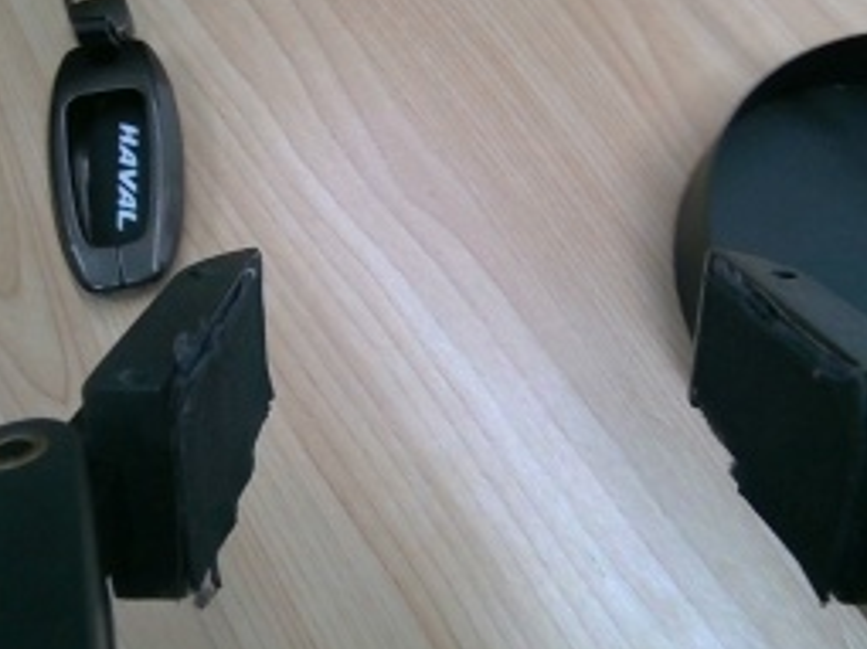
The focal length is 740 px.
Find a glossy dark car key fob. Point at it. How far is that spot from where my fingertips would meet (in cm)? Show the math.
Where the fingertips would meet: at (474, 314), depth: about 11.2 cm
Glossy dark car key fob: at (113, 137), depth: about 23.8 cm
Forward = object depth - fingertip depth = 23.8 - 11.2 = 12.6 cm
Right of the fingertips: about -10.7 cm
Down from the fingertips: about -4.8 cm
Straight-line distance = sqrt(forward^2 + right^2 + down^2) = sqrt(12.6^2 + (-10.7)^2 + (-4.8)^2) = 17.2 cm
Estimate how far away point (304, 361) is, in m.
0.222
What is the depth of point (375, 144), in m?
0.251
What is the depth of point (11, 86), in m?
0.257
